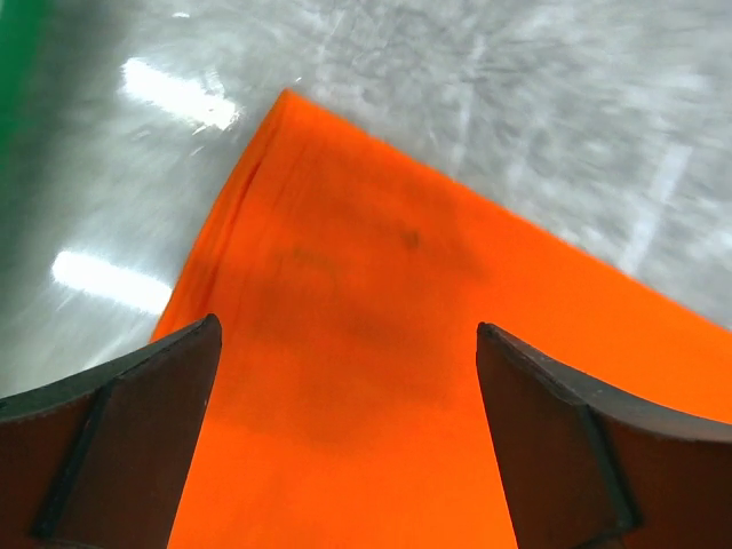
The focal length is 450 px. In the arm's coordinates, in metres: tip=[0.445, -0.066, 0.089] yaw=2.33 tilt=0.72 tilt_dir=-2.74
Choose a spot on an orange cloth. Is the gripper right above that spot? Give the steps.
Orange cloth: pixel (349, 268)
Going straight down, the gripper lands at: (314, 288)
Error right in the picture ≈ 0.015 m
Error up in the picture ≈ 0.009 m
Picture right, in the arm's axes = (cos(yaw), sin(yaw)) = (cos(2.33), sin(2.33)) = (-0.688, 0.725)
Picture up, in the arm's axes = (-sin(yaw), cos(yaw)) = (-0.725, -0.688)
Move = error right × picture right + error up × picture up = 0.015 × (-0.688, 0.725) + 0.009 × (-0.725, -0.688) = (-0.017, 0.005) m
New position = tip + move = (0.445, -0.066) + (-0.017, 0.005) = (0.428, -0.061) m
Length of the move = √((-0.017)² + 0.005²) = 0.018 m
Lined up (within 0.02 m)? 0.018 < 0.02, so yes
